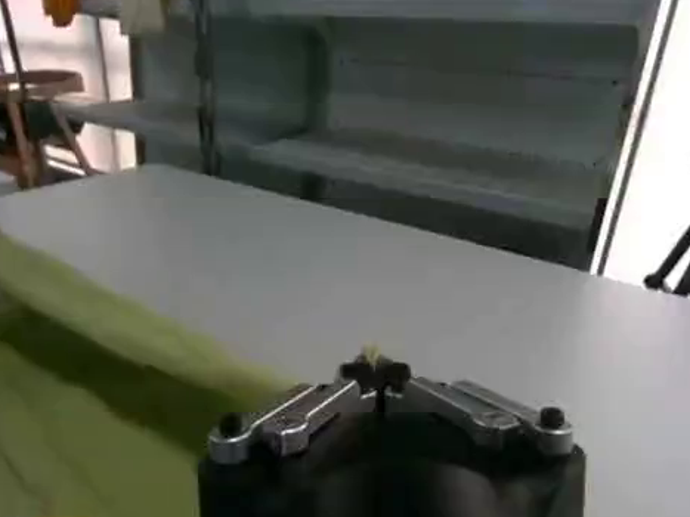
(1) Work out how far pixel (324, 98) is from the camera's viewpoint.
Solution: 156.7 centimeters, roughly.
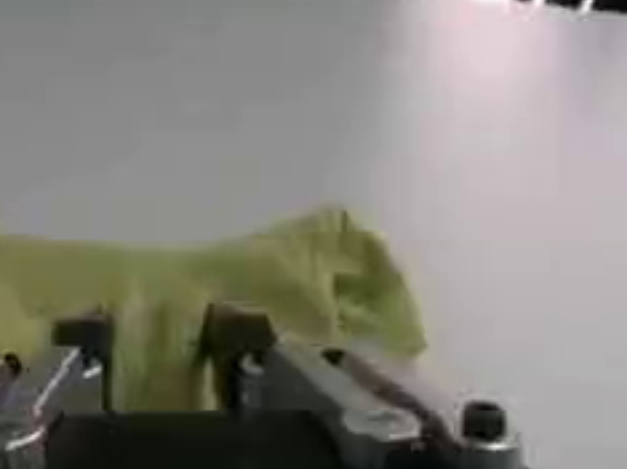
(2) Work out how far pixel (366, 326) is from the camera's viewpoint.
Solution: 30.8 centimeters, roughly.
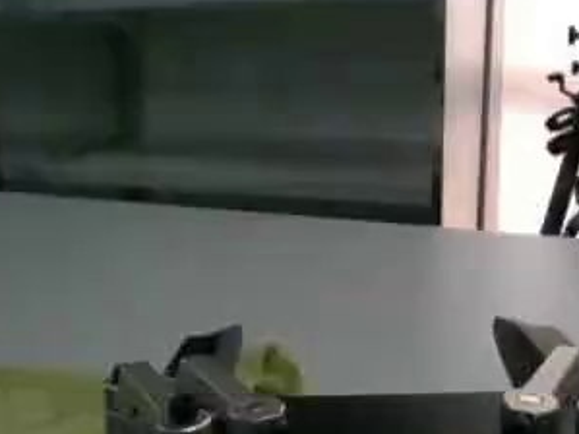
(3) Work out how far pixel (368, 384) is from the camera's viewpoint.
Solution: 38.1 centimeters, roughly.
